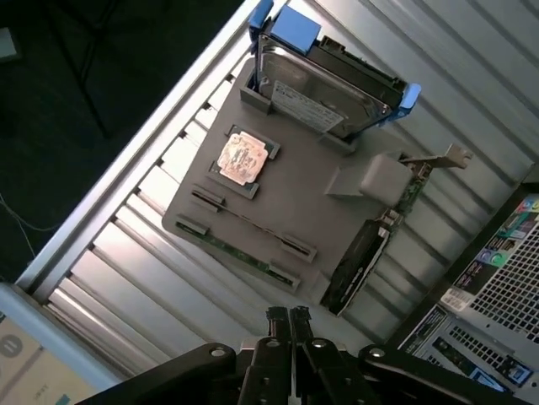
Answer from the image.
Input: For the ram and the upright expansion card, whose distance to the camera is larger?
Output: the ram
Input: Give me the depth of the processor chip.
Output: 0.342 m
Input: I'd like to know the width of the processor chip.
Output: 0.044 m
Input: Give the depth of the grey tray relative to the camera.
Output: 0.362 m
